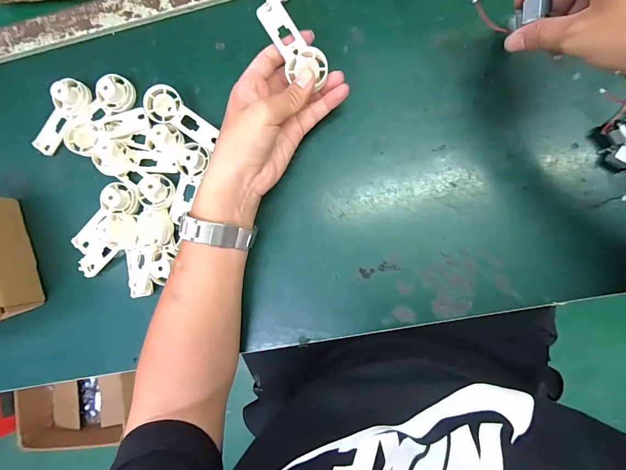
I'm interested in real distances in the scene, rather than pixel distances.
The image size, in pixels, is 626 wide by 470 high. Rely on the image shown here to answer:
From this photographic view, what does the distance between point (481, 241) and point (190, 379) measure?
0.323 meters

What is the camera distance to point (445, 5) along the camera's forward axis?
37.1 cm

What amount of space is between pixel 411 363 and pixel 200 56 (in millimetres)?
423

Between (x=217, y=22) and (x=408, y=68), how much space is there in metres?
0.225

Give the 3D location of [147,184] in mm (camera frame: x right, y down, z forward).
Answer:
(-182, -56, 375)

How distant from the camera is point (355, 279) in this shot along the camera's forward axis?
1.230ft

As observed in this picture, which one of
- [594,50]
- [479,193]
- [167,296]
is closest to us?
[594,50]

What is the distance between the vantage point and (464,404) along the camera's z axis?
0.311 m

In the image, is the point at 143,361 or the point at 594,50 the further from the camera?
the point at 143,361

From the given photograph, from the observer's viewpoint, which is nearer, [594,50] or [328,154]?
[594,50]

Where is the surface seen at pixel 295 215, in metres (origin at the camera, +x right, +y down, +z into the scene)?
(-0.019, -0.021, 0.373)

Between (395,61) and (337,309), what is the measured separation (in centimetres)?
28.0

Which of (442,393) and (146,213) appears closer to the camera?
(442,393)

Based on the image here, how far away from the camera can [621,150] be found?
0.333 meters

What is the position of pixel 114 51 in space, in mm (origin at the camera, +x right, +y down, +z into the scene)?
(-237, -220, 408)

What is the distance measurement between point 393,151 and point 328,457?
297 mm

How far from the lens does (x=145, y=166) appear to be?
1.297ft

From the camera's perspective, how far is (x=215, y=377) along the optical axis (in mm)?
337

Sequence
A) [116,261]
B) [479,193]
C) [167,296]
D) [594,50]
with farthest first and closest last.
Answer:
[116,261] → [479,193] → [167,296] → [594,50]

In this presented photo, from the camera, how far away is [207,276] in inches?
12.51

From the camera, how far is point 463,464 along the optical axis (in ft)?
0.816

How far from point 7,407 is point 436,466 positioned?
4.607 feet

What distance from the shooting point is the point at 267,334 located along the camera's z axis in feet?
1.257
